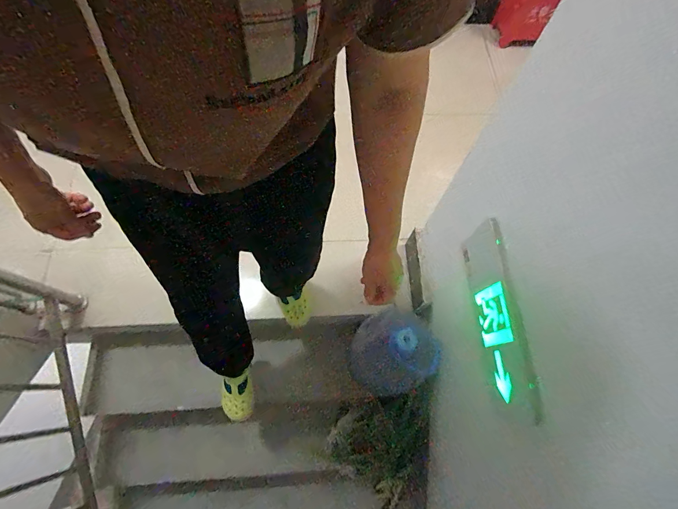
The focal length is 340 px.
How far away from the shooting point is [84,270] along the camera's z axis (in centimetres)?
121.0

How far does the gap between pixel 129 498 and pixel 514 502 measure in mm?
1234

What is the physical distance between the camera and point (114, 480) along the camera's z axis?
1158 millimetres

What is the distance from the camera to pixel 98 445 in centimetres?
115.7

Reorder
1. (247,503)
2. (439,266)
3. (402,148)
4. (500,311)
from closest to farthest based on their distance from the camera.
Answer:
(402,148), (500,311), (439,266), (247,503)

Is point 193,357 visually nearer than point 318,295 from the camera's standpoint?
No

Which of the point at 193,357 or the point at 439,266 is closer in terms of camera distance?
the point at 439,266

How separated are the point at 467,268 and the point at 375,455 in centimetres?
83.0

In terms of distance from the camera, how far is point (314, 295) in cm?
122.2

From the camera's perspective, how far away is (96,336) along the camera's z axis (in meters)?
1.16

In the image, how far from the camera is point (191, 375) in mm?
1363

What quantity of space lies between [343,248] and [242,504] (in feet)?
3.44

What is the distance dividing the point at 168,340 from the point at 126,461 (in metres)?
0.42

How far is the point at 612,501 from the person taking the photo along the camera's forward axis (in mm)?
761

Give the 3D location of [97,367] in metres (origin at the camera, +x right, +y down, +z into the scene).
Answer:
(-0.855, 0.398, 1.196)

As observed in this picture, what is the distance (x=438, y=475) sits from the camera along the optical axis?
1.08m

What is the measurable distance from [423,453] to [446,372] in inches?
11.48

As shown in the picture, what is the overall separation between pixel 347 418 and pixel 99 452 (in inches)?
33.76

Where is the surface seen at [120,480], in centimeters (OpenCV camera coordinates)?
(-75.5, 77.9, 116.5)

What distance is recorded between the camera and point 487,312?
2.097ft

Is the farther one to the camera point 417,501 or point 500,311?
point 417,501

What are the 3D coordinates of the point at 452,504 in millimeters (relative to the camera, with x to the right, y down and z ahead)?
(361, 793, 1073)

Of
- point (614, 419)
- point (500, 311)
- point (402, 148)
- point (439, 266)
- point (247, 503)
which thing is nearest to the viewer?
point (402, 148)
